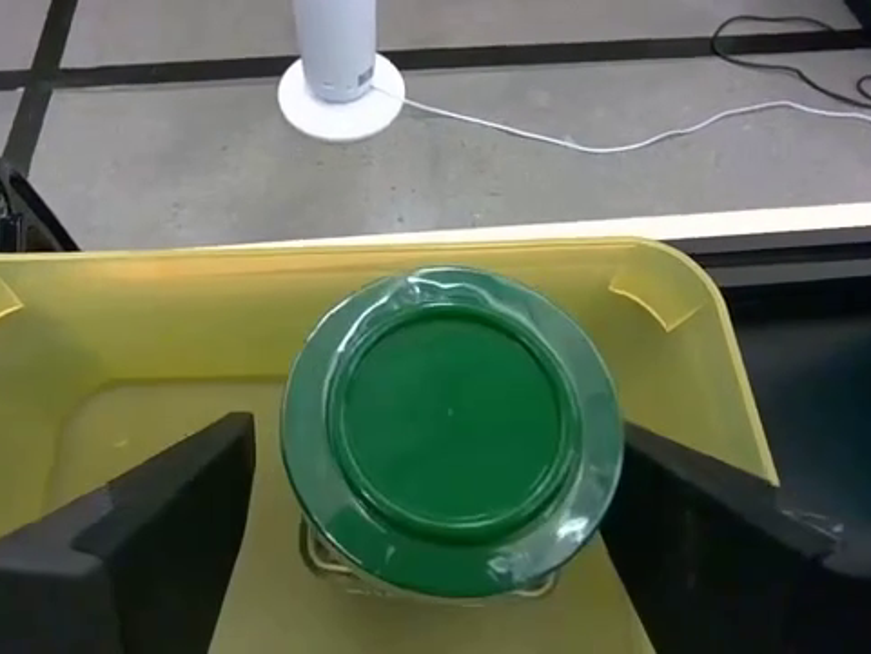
wrist-cam vertical offset from the gripper axis to the green-lidded spice jar: 0.7 inches up
the green-lidded spice jar depth value: 3.0 inches
